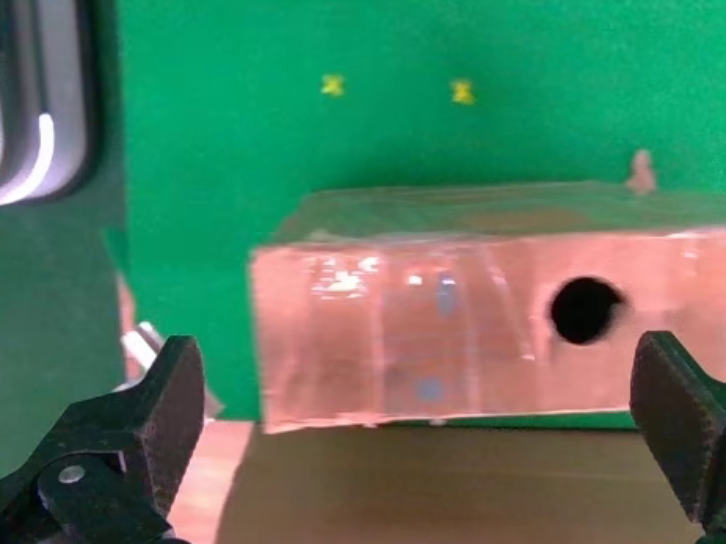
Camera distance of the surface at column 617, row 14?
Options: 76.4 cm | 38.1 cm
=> 38.1 cm
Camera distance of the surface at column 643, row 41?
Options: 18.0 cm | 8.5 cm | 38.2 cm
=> 38.2 cm
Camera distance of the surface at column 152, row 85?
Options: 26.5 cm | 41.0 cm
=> 41.0 cm
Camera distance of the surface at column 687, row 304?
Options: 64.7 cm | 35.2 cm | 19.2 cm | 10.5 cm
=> 19.2 cm
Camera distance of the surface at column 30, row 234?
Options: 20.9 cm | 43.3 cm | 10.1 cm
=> 43.3 cm
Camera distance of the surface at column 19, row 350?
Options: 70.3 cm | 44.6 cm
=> 44.6 cm
